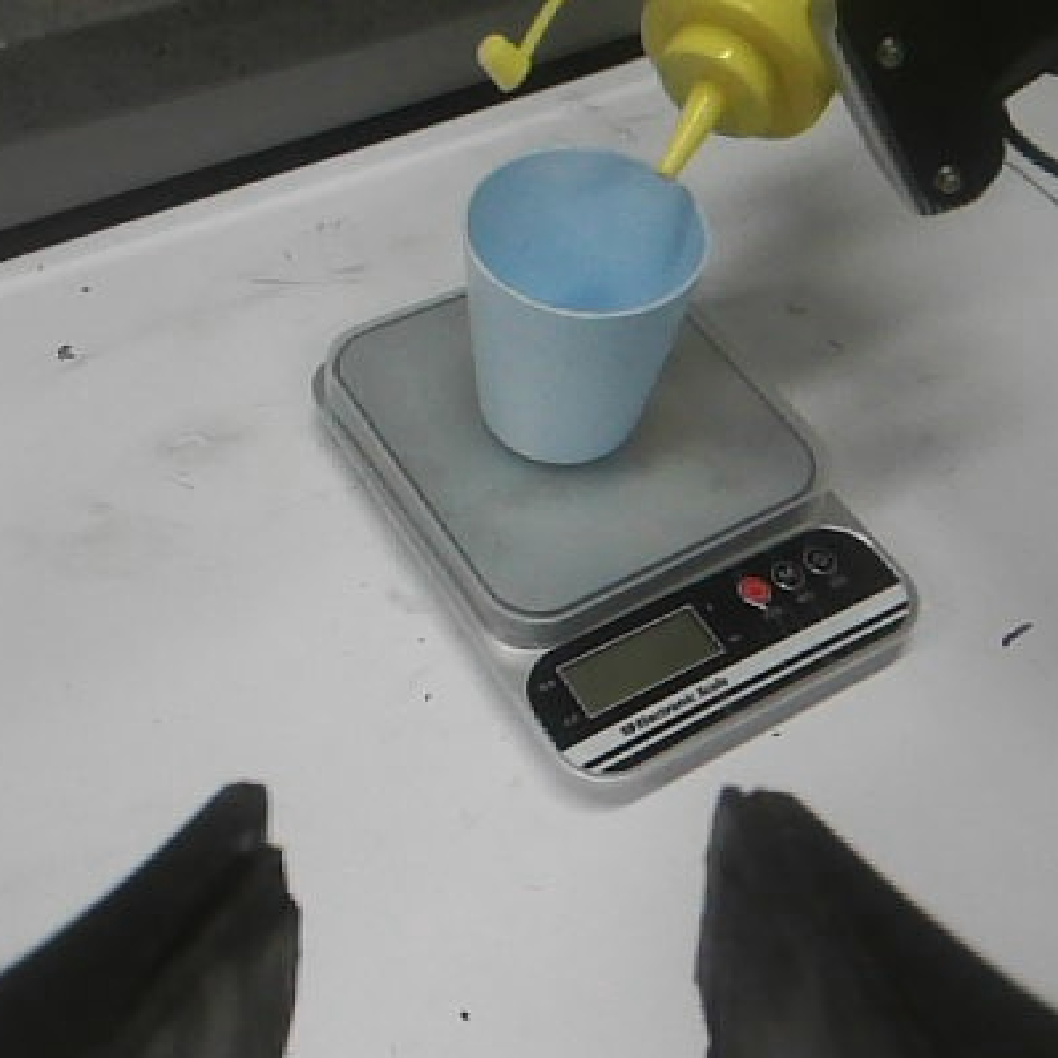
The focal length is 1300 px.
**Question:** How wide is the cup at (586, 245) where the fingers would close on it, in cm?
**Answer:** I'd say 6.5 cm.

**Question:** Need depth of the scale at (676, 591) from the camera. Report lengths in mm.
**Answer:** 438 mm, roughly.

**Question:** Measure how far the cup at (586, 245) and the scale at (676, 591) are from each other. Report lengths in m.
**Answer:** approx 0.119 m

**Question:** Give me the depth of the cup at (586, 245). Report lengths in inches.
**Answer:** About 17.1 in.

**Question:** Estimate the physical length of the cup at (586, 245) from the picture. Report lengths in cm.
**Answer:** 9.9 cm or so.

